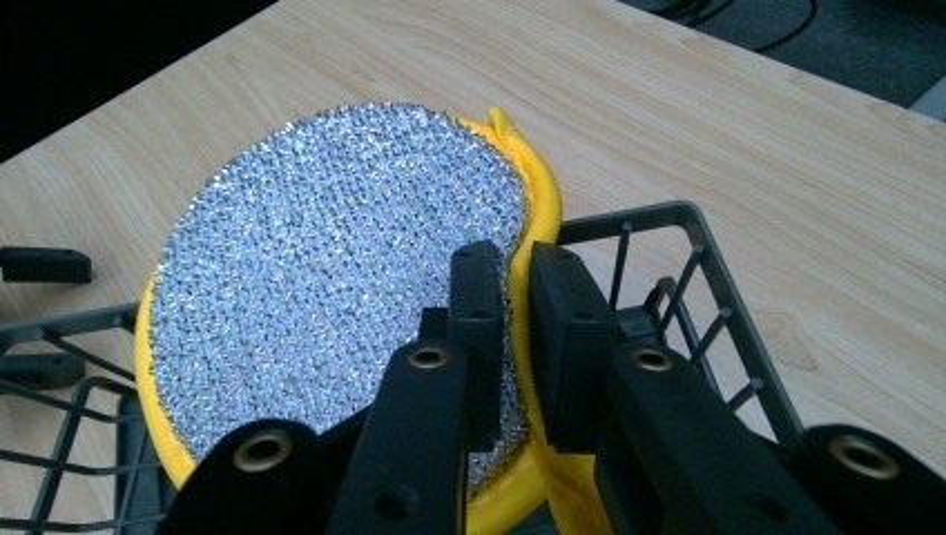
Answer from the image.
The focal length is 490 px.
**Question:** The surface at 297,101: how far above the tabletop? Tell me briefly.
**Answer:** It's 0.0 cm up.

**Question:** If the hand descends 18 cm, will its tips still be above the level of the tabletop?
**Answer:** no

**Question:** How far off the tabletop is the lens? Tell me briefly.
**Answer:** The camera is at 22.1 cm.

